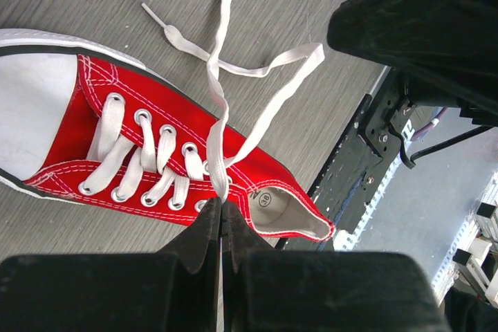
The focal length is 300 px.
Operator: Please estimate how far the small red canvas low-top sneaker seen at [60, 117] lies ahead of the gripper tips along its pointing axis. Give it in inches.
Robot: ~1.1 in
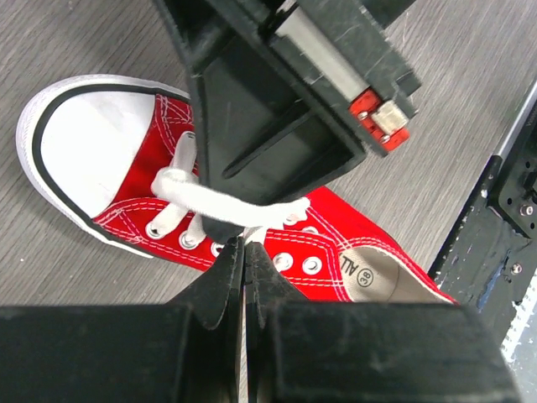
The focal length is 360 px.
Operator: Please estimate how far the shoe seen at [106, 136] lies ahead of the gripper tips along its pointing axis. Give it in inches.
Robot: ~1.8 in
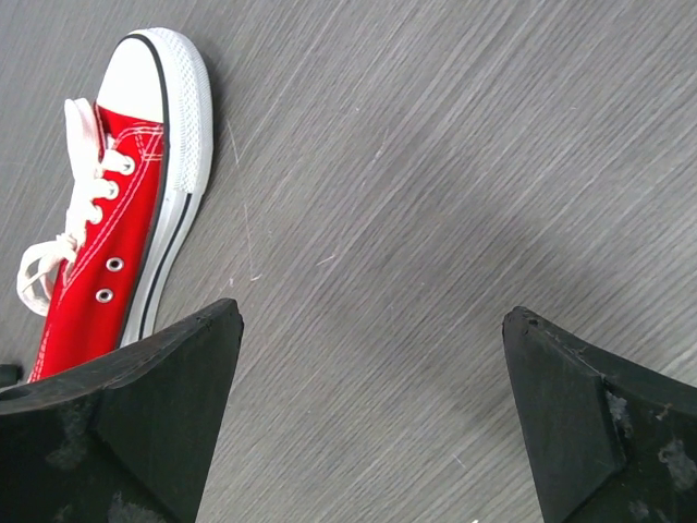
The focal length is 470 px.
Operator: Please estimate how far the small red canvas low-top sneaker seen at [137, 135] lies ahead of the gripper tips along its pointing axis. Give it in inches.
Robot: ~5.1 in
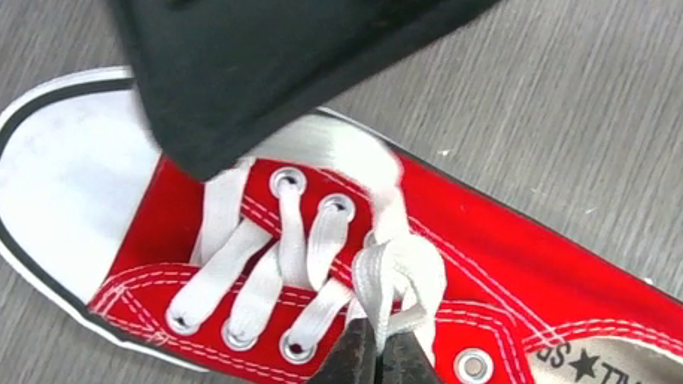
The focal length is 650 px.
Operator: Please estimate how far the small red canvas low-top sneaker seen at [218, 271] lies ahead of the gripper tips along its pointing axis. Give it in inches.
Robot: ~1.1 in
